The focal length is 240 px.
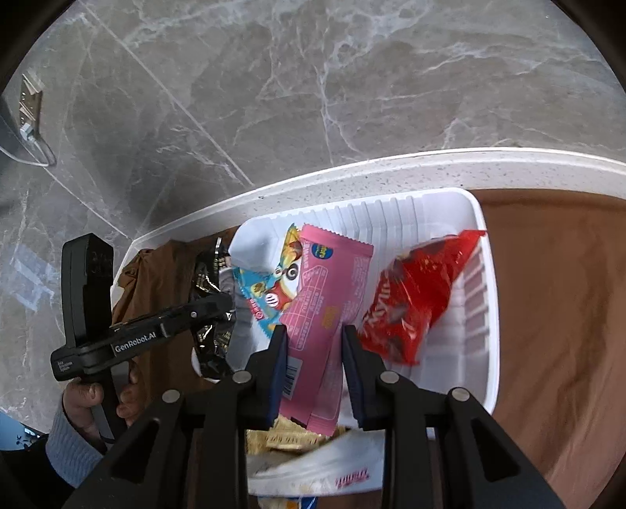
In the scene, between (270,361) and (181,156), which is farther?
(181,156)

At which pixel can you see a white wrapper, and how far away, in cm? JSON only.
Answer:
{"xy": [332, 466], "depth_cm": 12.1}

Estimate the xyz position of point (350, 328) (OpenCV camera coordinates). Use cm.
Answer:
(1.7, 2.8, 11.2)

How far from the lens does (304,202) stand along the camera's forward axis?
252 millimetres

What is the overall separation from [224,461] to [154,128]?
0.298m

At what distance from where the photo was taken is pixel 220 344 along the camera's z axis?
0.191 meters

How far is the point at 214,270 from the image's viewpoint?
204 mm

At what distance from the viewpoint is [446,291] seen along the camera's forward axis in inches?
5.32

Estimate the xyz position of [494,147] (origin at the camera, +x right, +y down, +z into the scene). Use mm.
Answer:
(155, -105, 143)

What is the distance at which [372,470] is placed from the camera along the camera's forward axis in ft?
0.368

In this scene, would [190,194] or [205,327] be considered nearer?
[205,327]

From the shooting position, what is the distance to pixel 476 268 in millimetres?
149

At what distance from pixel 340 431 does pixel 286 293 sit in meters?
0.118

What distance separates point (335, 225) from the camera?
0.250 meters

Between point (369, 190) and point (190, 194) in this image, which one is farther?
point (190, 194)

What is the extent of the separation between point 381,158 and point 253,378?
20.0cm

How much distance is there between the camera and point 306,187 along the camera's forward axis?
0.766ft

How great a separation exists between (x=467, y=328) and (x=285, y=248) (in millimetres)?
163
